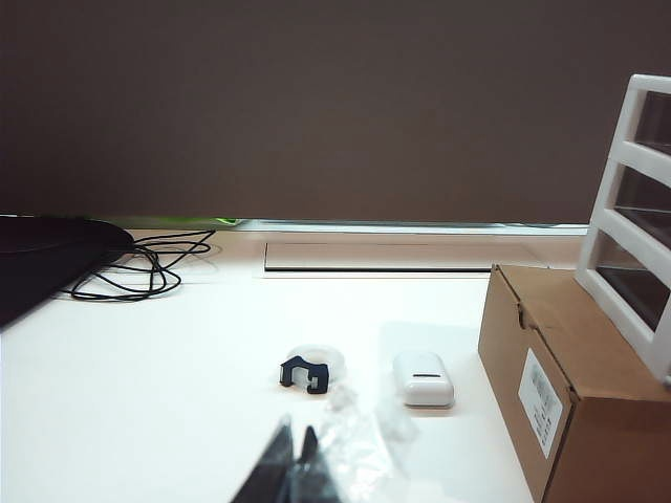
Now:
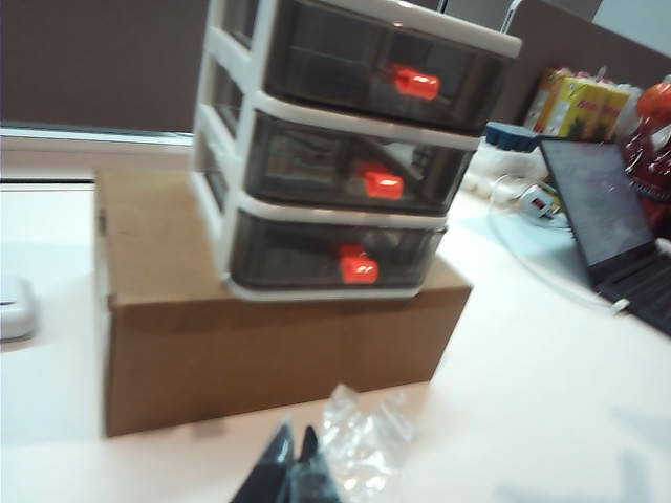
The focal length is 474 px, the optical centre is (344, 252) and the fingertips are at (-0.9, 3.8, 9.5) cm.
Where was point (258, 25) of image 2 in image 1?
out of view
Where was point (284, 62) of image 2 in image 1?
out of view
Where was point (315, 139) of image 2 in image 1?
out of view
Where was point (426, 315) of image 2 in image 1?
out of view
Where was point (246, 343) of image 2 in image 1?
out of view
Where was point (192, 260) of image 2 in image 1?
[621, 358]
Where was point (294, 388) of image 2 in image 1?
out of view
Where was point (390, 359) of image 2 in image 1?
out of view
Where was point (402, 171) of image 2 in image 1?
out of view
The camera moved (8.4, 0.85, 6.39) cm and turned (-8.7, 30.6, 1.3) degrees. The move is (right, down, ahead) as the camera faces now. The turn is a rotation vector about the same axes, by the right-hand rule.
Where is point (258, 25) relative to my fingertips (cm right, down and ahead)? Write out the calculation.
In image 1: out of view, so can't triangulate
Estimated depth ~ 21.6 cm
Right of the camera = (x - centre x) * depth / focal length = (258 - 344) * 21.6 / 474 = -3.9 cm
Down from the camera = (y - centre y) * depth / focal length = (25 - 252) * 21.6 / 474 = -10.3 cm
Offset = (right, down, depth) - fingertips = (-3.9, -10.3, 21.6) - (-0.9, 3.8, 9.5) = (-3.0, -14.1, 12.1) cm
Would the fingertips close on that exact spot? no
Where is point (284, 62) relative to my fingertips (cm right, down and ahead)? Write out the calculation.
In image 1: out of view, so can't triangulate
Estimated depth ~ 21.4 cm
Right of the camera = (x - centre x) * depth / focal length = (284 - 344) * 21.4 / 474 = -2.7 cm
Down from the camera = (y - centre y) * depth / focal length = (62 - 252) * 21.4 / 474 = -8.6 cm
Offset = (right, down, depth) - fingertips = (-2.7, -8.6, 21.4) - (-0.9, 3.8, 9.5) = (-1.8, -12.4, 11.9) cm
Would the fingertips close on that exact spot? no
